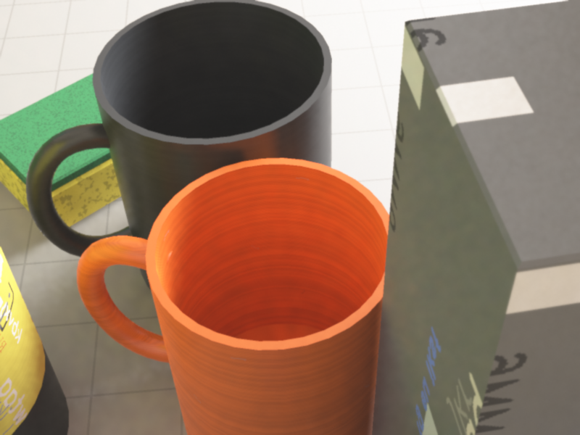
Compare the depth of the spot at pixel (0,133) and the spot at pixel (54,387); which is closer to the camera?
=> the spot at pixel (54,387)
Compare the depth of the spot at pixel (562,365) and the spot at pixel (287,245); which is closer to the camera?
=> the spot at pixel (562,365)
Compare the depth of the spot at pixel (112,40) and the spot at pixel (20,324); which is closer to the camera?
=> the spot at pixel (20,324)
